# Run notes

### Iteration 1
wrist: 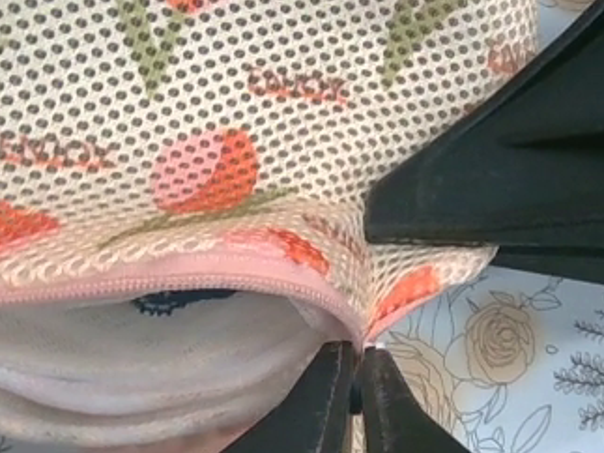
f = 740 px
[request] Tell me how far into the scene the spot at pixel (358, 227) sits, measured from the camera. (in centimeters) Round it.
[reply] 18 centimeters
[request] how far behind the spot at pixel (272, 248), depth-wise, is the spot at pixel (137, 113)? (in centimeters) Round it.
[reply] 3 centimeters

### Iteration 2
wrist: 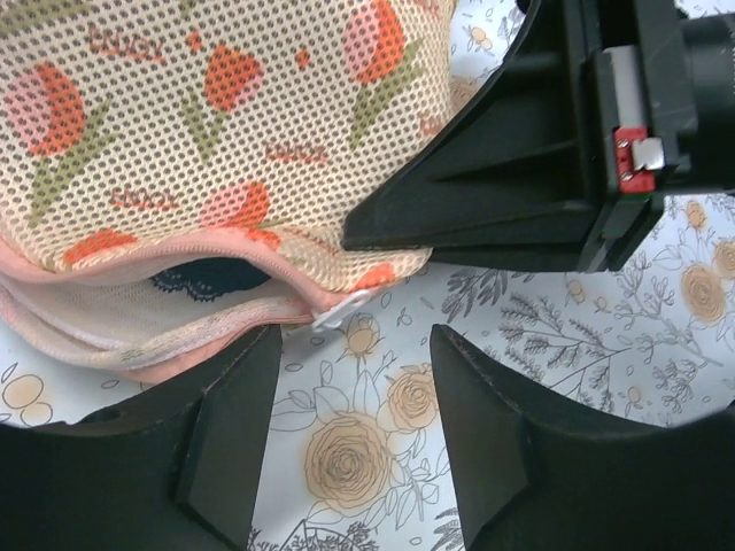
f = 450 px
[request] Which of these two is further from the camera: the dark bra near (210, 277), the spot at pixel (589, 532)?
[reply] the dark bra near (210, 277)

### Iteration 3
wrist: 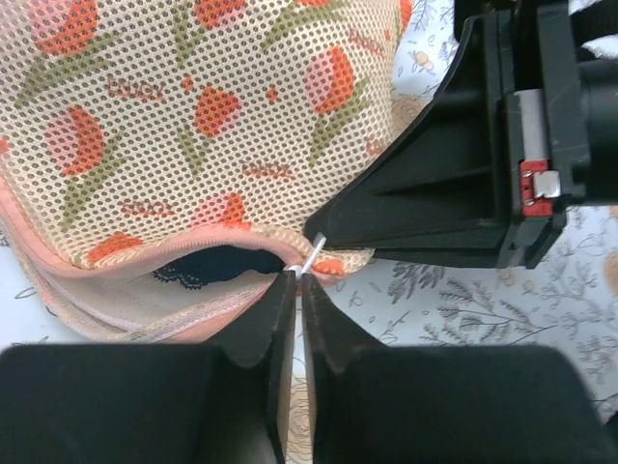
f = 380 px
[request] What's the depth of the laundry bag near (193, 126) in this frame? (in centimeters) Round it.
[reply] 17 centimeters
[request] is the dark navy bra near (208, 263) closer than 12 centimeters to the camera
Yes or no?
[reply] no
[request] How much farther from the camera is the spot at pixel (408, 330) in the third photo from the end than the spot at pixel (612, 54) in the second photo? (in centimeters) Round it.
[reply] 9 centimeters
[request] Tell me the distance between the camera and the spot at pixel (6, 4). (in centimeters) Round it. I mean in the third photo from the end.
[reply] 16 centimeters

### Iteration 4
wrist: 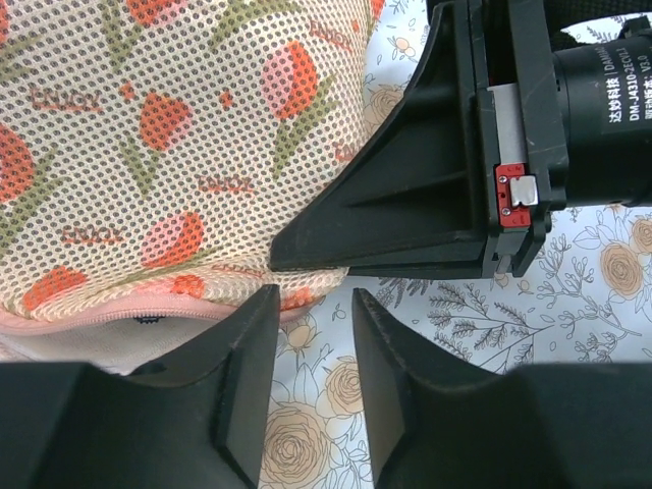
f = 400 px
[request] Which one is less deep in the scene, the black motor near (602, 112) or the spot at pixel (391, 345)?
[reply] the spot at pixel (391, 345)
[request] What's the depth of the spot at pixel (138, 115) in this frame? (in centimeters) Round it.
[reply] 15 centimeters
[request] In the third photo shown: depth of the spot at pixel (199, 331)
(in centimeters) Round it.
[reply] 17 centimeters

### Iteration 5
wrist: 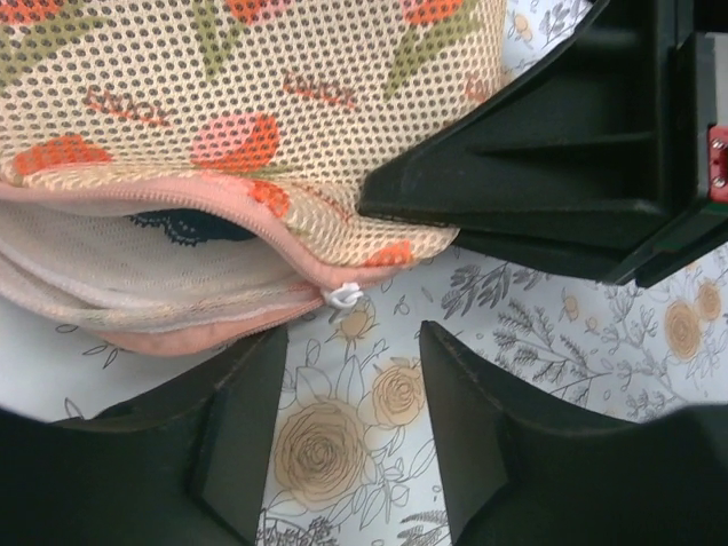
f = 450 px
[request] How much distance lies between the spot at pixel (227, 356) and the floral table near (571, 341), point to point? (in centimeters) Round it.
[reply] 21 centimeters
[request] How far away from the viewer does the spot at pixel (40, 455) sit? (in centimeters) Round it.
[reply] 4 centimeters
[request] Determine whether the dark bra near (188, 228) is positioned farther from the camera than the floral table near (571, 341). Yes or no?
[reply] no
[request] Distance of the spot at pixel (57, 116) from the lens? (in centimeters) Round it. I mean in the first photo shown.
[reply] 17 centimeters
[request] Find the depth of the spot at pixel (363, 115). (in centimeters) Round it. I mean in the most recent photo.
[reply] 14 centimeters
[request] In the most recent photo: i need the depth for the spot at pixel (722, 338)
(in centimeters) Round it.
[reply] 32 centimeters
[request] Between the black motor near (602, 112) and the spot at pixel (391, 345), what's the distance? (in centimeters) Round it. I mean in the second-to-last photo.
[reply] 10 centimeters
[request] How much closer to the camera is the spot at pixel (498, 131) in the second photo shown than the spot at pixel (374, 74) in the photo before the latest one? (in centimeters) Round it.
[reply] 10 centimeters
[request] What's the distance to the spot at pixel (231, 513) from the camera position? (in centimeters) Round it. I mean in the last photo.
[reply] 9 centimeters
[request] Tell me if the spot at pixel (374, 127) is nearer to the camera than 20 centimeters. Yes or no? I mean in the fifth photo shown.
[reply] yes
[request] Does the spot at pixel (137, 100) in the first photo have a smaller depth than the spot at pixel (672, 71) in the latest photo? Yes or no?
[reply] no
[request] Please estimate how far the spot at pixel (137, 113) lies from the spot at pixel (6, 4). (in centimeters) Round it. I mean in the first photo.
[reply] 3 centimeters
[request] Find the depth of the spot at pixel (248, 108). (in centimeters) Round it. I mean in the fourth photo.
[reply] 16 centimeters
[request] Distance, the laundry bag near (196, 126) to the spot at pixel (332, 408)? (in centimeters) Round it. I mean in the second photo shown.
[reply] 13 centimeters
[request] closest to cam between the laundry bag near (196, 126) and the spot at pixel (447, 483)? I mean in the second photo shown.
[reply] the laundry bag near (196, 126)
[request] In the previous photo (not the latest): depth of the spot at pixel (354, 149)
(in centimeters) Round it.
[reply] 17 centimeters
